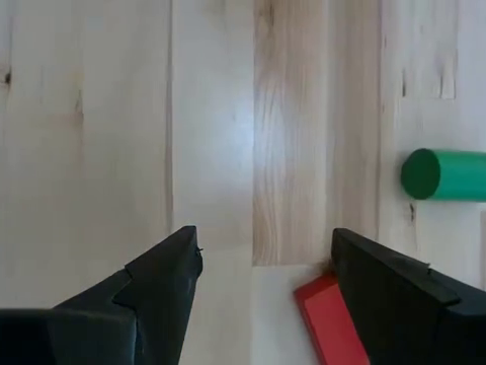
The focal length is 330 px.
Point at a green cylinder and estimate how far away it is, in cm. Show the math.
Location: (466, 175)
Opposite edges: (465, 200), (467, 151)
Span in pixels = √((467 - 465)² + (200 - 151)²) = 49 px
Real span ≈ 2.8 cm
Depth = focal length · real span / span in pixels = 330 · 2.8 / 49 = 18.9 cm
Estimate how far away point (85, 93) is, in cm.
16.3
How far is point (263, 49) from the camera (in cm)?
18.0
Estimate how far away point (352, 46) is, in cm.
19.0
